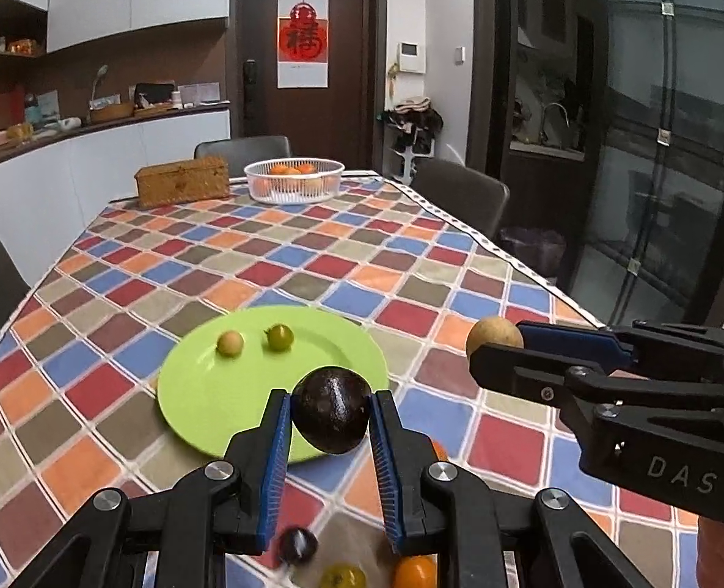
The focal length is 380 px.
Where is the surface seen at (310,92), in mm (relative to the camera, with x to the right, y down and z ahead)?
(-316, -1326, 2200)

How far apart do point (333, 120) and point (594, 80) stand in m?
1.70

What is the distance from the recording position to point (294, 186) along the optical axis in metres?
0.85

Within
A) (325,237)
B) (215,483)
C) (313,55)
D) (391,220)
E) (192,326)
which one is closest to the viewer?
(215,483)

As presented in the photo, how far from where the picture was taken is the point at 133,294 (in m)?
0.49

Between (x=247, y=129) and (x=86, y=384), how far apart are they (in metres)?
2.24

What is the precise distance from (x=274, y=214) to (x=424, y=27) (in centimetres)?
210.2

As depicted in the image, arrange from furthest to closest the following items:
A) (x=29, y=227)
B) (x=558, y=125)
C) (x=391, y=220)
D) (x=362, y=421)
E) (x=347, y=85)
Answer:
1. (x=558, y=125)
2. (x=347, y=85)
3. (x=29, y=227)
4. (x=391, y=220)
5. (x=362, y=421)

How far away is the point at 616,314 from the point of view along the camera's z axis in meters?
1.27

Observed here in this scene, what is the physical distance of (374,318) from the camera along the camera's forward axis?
46.5 cm

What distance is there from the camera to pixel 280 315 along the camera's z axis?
1.395ft

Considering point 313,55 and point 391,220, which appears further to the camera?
point 313,55

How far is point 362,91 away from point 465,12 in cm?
92.7

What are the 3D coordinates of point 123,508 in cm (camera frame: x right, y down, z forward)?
(-4.8, 4.4, 5.6)

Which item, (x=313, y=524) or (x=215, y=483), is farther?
(x=313, y=524)

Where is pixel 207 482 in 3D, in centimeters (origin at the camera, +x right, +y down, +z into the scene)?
(-3.3, 4.1, 6.9)

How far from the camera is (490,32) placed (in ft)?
5.12

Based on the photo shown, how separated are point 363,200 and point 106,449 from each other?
2.632 ft

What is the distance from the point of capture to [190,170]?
86.9cm

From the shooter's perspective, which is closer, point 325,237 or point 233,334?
point 233,334

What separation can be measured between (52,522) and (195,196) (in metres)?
0.87

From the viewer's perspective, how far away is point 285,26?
6.312 feet

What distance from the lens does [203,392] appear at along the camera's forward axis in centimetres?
32.2
